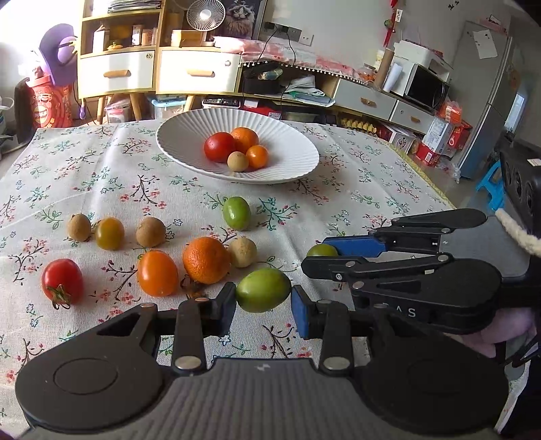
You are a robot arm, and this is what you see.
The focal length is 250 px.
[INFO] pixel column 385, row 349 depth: 6.1cm.
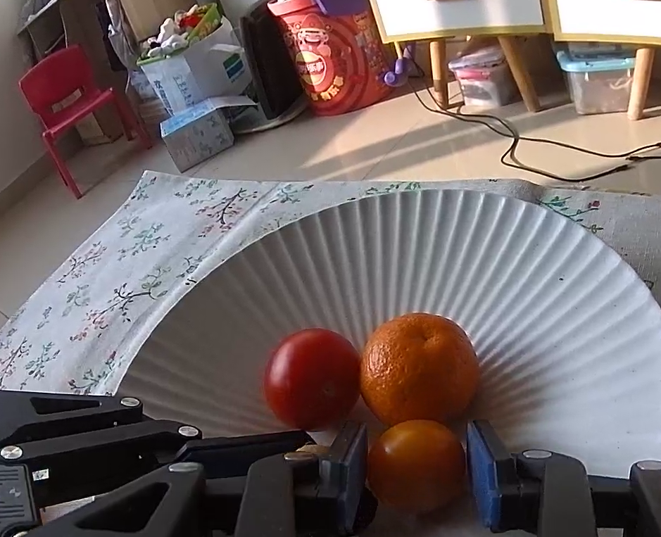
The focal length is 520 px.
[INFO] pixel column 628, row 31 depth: 75.1cm.
